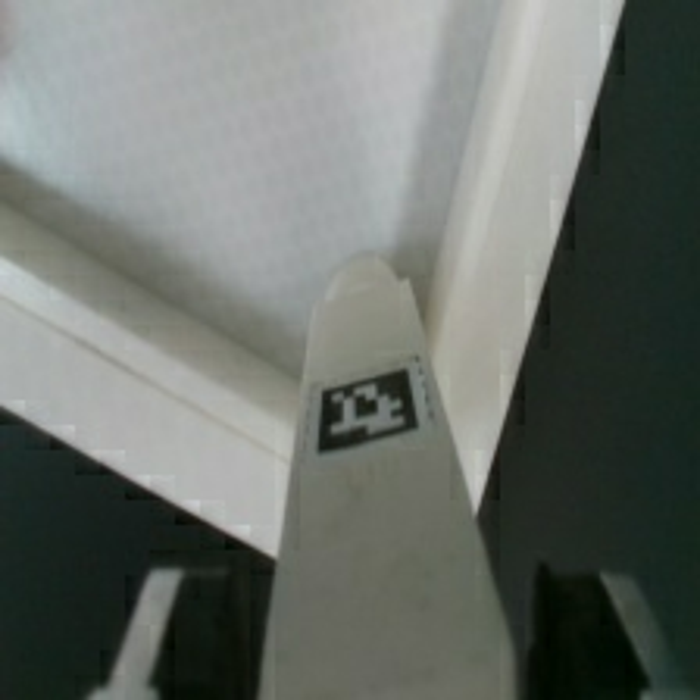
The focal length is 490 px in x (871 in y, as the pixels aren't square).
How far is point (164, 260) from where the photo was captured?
182 millimetres

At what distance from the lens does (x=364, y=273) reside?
17.2 cm

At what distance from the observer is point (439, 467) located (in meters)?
0.089

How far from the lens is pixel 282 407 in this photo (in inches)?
6.90

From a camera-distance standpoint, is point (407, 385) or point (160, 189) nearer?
point (407, 385)

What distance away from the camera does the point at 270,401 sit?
174 mm

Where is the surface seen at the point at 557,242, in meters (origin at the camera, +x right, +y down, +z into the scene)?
(0.076, -0.022, 0.186)

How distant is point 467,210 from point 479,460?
0.159 feet

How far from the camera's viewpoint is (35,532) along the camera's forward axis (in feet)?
0.657

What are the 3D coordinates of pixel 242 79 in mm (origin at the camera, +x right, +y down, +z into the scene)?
(-39, -52, 173)

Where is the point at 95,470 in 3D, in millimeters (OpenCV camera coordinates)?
(-103, 28, 197)

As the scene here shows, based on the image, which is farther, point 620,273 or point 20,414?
point 620,273

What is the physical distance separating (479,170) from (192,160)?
100mm

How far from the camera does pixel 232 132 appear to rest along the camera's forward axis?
176 mm

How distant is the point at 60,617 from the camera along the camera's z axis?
0.208m

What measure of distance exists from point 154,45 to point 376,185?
3.19 inches

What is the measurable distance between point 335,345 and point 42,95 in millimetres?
120

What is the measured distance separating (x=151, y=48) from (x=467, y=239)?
0.370ft

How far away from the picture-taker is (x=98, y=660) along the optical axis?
0.697 ft

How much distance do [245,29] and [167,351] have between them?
67mm

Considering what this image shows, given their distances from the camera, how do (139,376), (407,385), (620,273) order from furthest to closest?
(620,273) > (139,376) > (407,385)

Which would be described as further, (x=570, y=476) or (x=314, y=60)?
(x=570, y=476)

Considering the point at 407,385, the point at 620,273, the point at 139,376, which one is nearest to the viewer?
the point at 407,385
